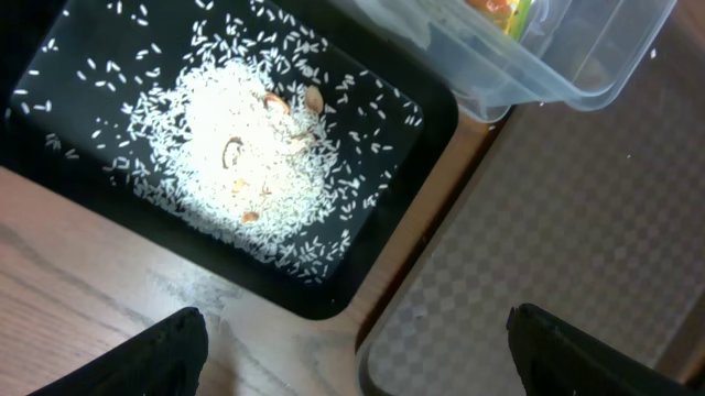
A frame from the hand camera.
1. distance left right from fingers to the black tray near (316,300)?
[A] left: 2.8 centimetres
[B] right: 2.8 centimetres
[A]
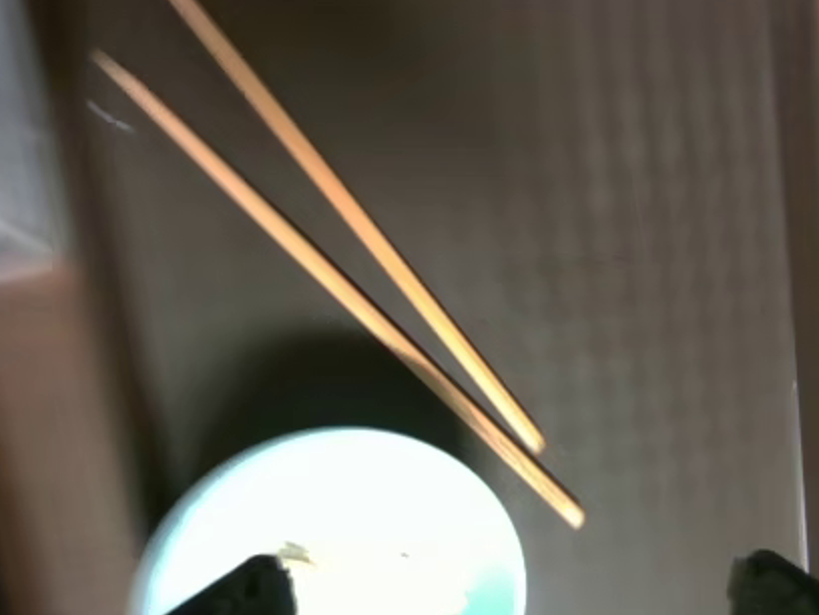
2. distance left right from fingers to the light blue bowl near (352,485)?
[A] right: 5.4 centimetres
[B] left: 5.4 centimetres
[B]
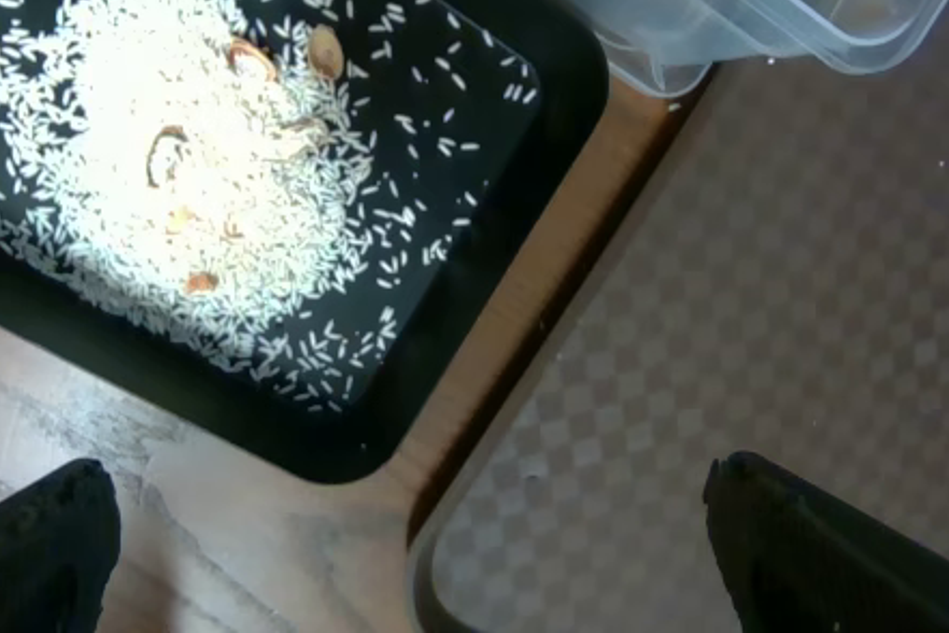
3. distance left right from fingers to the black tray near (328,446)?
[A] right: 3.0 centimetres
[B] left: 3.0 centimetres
[B]
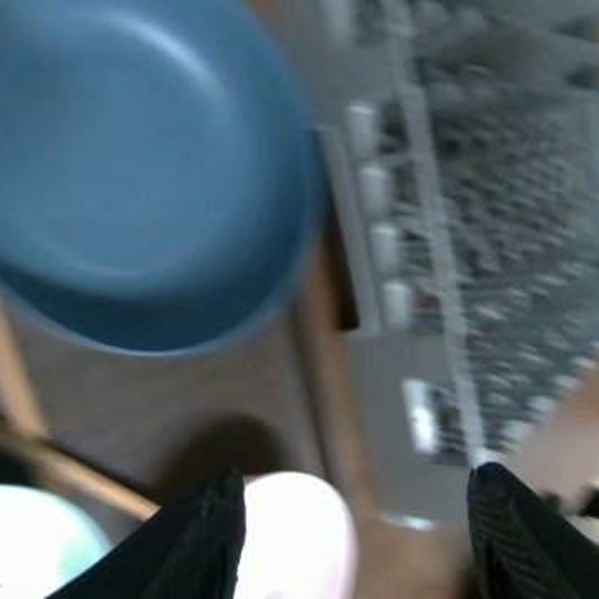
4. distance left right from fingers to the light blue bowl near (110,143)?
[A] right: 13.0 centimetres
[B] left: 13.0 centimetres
[B]
